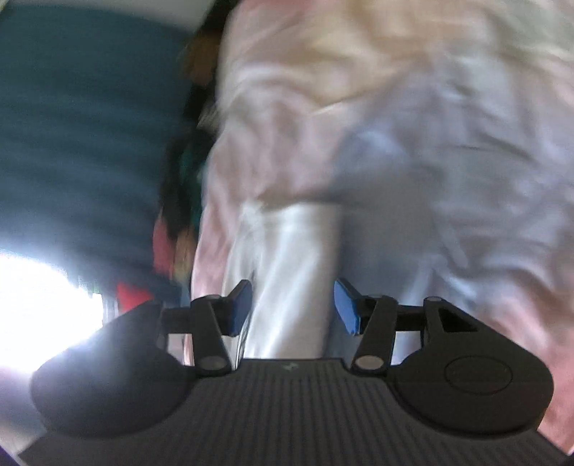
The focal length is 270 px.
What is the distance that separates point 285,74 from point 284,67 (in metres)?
0.017

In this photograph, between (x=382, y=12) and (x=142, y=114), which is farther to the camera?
(x=142, y=114)

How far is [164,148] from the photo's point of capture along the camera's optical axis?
1.369 meters

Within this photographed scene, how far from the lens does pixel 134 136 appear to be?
126.5cm

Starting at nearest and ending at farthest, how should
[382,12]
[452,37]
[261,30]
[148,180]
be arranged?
[452,37]
[382,12]
[261,30]
[148,180]

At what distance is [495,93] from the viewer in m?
0.148

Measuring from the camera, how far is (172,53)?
4.057 feet

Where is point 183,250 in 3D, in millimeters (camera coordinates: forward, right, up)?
(1174, -476, -83)

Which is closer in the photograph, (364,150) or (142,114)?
(364,150)

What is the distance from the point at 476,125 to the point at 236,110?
1.423 feet

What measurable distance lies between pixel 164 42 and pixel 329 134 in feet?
5.139

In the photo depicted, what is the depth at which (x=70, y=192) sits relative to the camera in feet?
3.676

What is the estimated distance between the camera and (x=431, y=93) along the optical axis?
0.652 ft

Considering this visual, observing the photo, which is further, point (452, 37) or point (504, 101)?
point (452, 37)

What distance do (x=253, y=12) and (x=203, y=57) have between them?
0.853 metres

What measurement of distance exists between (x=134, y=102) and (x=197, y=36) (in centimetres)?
50.4

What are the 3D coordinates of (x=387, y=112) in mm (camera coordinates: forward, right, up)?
(236, 100, 121)

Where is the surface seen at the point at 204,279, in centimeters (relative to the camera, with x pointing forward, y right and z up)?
(50.0, -15.9, -9.0)

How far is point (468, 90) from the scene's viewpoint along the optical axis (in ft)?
0.554

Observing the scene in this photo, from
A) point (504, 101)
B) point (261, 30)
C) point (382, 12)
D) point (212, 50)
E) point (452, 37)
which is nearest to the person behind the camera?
point (504, 101)

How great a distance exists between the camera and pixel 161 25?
1138mm

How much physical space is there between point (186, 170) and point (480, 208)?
1.158m

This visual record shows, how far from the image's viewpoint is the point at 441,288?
0.563 ft
